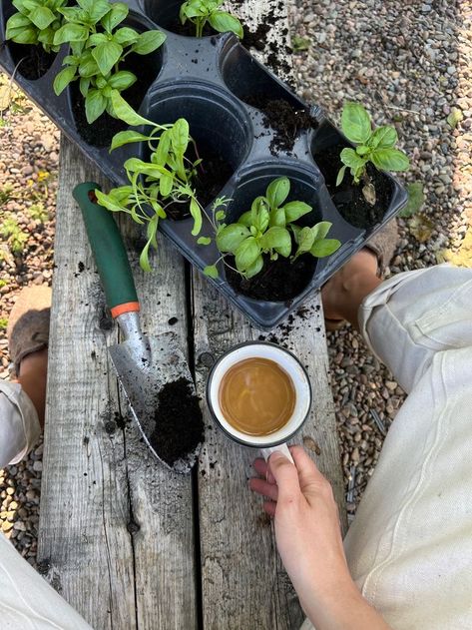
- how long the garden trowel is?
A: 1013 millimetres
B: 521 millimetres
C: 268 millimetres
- C: 268 millimetres
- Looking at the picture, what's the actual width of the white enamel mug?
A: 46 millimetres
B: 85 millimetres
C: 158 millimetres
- B: 85 millimetres
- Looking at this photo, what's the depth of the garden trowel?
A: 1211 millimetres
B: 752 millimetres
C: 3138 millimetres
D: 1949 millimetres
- B: 752 millimetres
